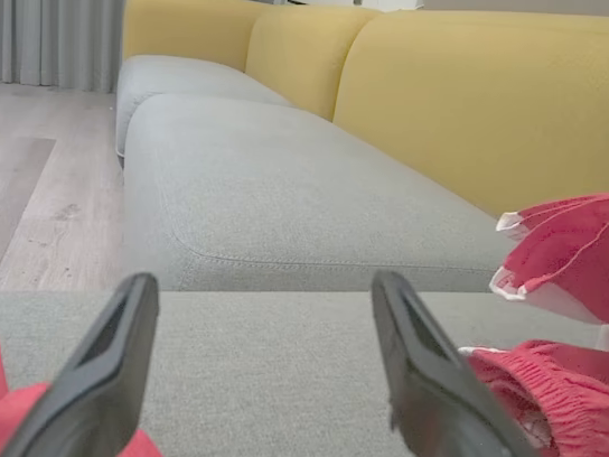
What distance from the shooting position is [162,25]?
2.55m

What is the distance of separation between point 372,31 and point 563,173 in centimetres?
84.0

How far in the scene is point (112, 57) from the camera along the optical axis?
323.5cm

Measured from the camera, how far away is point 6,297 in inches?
14.47

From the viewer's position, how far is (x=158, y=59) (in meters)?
2.32

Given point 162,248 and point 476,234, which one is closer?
point 162,248

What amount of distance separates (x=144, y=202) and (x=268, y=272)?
0.28m

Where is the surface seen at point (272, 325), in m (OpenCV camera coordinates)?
(-0.023, 0.069, 0.387)

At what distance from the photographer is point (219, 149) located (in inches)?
36.00

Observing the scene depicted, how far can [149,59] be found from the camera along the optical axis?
230.1cm

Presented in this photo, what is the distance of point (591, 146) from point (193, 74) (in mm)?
1515

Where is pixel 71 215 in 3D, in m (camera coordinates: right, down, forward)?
(-0.631, -0.035, 1.434)

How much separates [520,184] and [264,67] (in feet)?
5.38

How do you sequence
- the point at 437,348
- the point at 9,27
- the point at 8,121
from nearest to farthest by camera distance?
the point at 437,348 → the point at 8,121 → the point at 9,27

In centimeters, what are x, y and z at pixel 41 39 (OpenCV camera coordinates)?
(-152.8, -110.1, 308.9)

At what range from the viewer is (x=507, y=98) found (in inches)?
38.48

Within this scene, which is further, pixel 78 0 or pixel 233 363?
pixel 78 0

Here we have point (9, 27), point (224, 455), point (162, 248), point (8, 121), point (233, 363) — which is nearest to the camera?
point (224, 455)

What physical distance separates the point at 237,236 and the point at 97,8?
303.0 cm

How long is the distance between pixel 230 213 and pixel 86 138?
1.76m

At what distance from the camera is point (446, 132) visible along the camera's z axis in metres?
1.13

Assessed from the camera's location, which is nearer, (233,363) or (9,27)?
(233,363)

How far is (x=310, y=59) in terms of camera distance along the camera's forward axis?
1.84m
